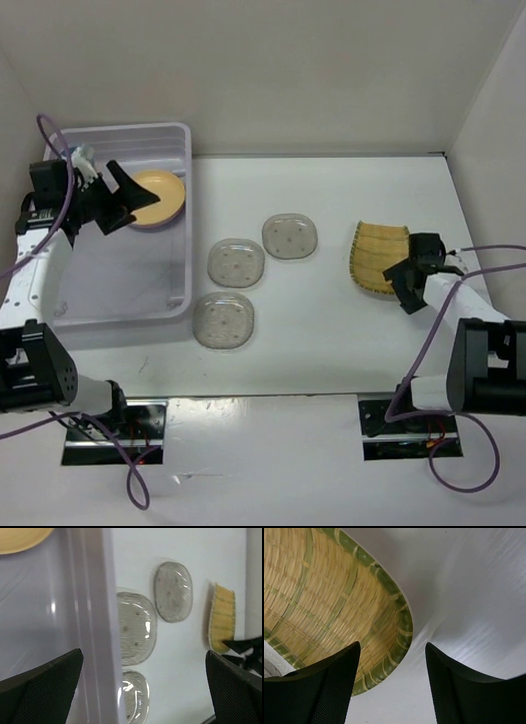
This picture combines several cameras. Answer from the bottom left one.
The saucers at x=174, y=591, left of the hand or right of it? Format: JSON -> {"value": "right"}
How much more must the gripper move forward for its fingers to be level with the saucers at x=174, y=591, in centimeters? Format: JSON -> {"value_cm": 33.2}
